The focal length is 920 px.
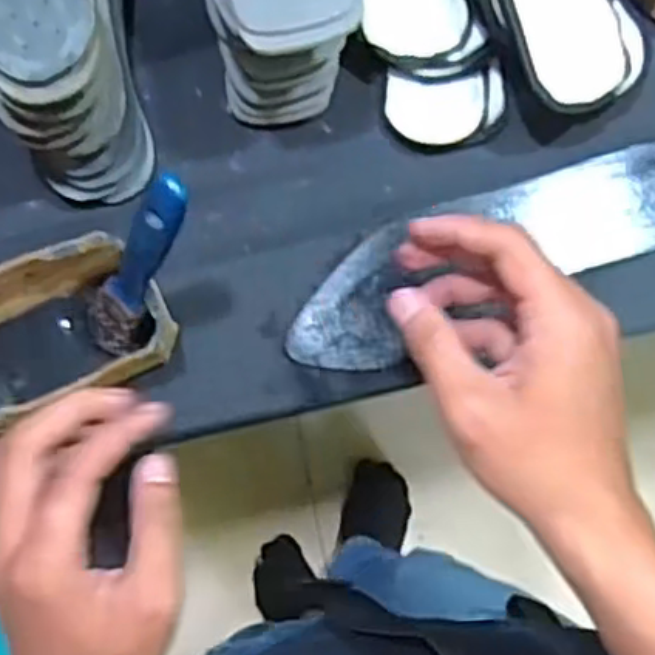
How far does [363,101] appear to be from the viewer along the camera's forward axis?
1.754 ft

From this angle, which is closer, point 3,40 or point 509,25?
point 3,40

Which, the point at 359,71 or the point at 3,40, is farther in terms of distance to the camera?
the point at 359,71

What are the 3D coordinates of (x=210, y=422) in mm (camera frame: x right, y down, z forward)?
(-67, 54, 519)

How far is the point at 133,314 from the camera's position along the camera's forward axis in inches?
18.32

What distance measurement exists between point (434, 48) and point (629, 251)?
15.8 centimetres

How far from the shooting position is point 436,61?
51.5cm

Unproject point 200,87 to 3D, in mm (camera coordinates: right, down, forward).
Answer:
(-76, -143, 537)

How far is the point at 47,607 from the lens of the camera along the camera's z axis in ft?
1.167

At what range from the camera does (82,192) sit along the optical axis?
0.503 metres

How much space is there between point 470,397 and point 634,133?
23.9 centimetres

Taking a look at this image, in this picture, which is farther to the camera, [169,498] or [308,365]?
[308,365]

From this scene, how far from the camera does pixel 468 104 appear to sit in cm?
52.9

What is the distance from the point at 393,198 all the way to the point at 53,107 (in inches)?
8.00

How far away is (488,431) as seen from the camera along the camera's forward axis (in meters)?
0.381

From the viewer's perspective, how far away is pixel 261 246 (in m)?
0.525

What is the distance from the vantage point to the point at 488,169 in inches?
21.15

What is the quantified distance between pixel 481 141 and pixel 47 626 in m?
0.350

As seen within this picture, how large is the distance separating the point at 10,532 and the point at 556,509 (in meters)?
0.220

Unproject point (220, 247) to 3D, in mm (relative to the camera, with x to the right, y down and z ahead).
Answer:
(-63, -46, 524)

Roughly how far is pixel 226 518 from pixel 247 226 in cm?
90.5
